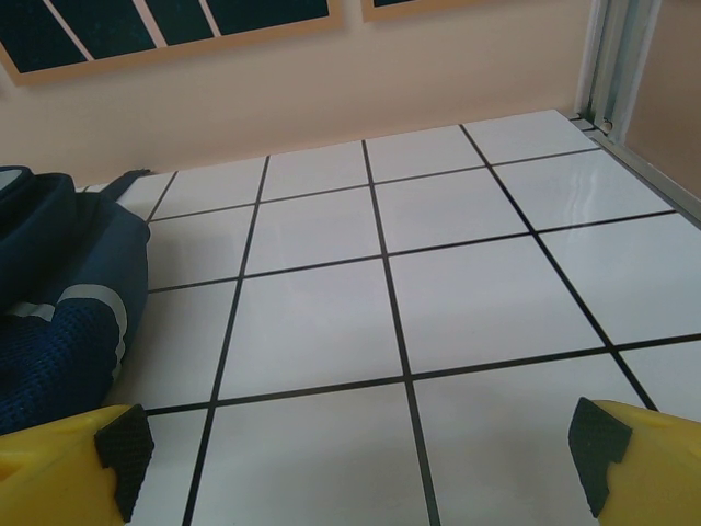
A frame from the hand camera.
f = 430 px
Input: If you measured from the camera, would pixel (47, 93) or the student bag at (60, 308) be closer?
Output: the student bag at (60, 308)
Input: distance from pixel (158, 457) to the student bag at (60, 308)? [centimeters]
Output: around 8.2 centimeters
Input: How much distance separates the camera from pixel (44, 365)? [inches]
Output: around 6.7 inches
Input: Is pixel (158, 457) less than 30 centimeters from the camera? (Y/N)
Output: Y
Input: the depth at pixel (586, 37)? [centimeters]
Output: around 42.7 centimeters
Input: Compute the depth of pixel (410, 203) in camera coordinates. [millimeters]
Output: around 339 millimeters
